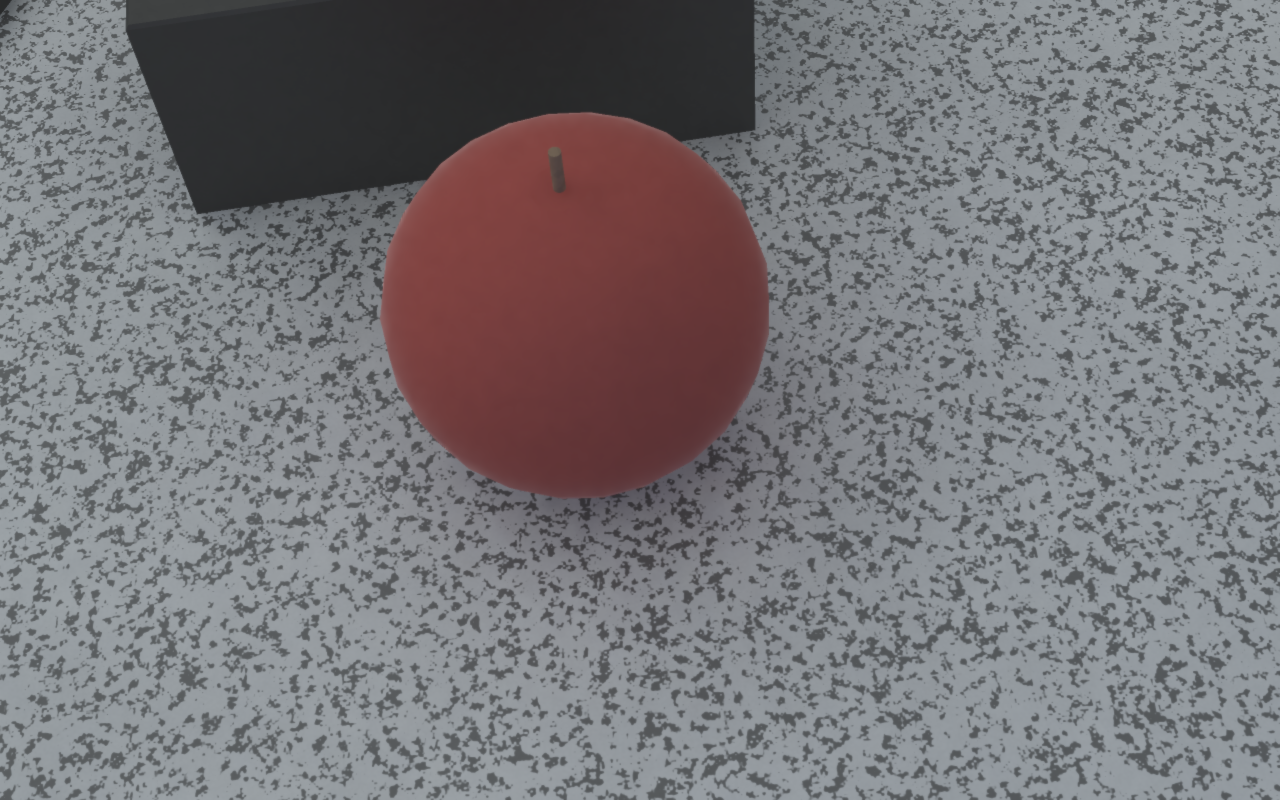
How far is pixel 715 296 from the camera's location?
35.8 centimetres

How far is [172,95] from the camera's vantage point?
0.422m

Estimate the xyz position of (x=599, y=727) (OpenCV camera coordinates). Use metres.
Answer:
(-0.008, 0.065, 0.373)

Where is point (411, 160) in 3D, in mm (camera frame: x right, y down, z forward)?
(-55, -58, 451)

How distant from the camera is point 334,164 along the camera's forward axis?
1.470 ft

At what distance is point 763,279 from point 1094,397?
8.6 centimetres

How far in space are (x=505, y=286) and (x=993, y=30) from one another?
186 millimetres

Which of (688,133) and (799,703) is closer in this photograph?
(799,703)

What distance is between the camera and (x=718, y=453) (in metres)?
0.408

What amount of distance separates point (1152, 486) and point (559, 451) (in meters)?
0.130

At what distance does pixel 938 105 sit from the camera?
462 millimetres

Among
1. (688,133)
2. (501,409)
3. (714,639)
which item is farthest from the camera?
(688,133)

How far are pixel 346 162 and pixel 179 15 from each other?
58mm

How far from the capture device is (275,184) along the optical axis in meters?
0.451

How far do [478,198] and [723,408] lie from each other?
0.209 ft

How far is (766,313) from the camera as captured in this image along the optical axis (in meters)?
0.376

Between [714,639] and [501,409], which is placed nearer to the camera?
[501,409]

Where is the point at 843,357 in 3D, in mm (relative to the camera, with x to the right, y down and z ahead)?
(46, -10, 421)

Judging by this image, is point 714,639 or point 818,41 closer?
point 714,639

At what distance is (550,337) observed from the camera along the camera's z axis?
0.348m

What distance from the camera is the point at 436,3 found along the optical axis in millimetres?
411

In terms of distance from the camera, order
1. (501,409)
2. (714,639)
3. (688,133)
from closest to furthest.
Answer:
(501,409), (714,639), (688,133)

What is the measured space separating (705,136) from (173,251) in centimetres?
13.2
